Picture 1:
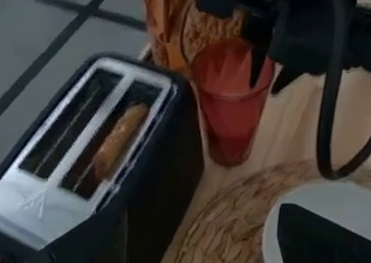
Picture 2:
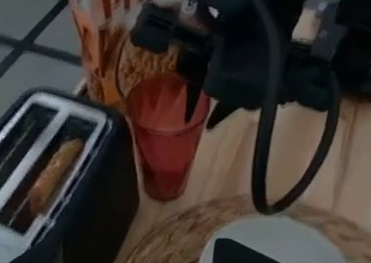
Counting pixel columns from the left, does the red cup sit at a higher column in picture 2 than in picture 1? no
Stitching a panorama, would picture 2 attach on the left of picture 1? no
